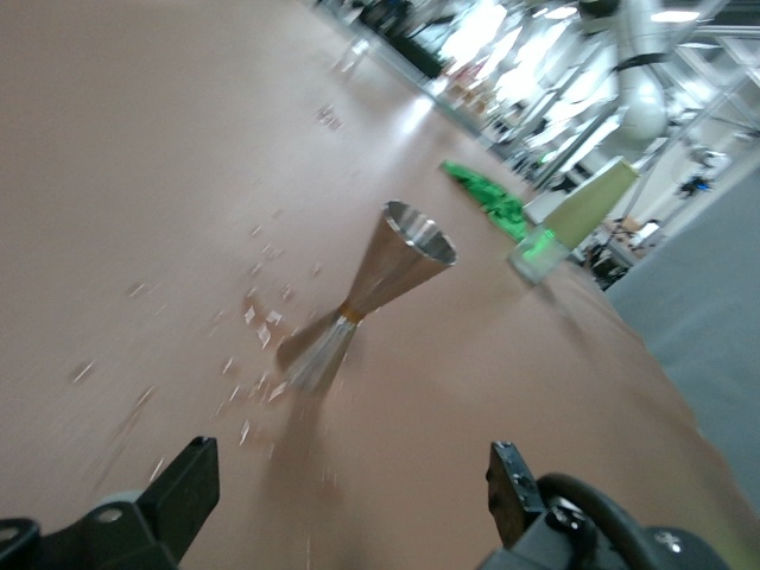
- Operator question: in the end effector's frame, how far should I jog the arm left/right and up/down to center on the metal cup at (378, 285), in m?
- It's 0.008 m right and 0.059 m up in the gripper's frame.
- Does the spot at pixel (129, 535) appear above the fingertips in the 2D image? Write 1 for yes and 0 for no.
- 0.
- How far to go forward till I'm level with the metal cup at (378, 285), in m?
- 0.063 m from the fingertips.
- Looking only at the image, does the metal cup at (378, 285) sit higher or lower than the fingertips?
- The metal cup at (378, 285) is higher in the image.
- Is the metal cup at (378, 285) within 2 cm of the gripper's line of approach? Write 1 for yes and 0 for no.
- 0
